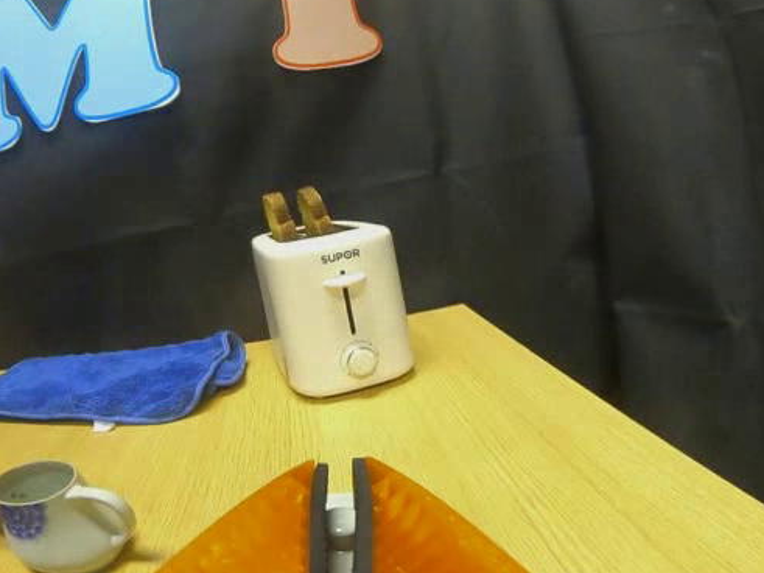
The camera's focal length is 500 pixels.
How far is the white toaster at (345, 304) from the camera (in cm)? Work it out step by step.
Actual size ~ 13.0 cm
Opposite edges: (266, 320), (402, 294)
Size in pixels = sqrt((402 - 266)**2 + (320 - 294)**2) = 138 px
Depth = focal length * actual size / size in pixels = 500 * 13.0 / 138 = 47.1 cm
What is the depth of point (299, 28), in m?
0.659
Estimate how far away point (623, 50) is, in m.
0.481
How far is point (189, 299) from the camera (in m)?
0.677
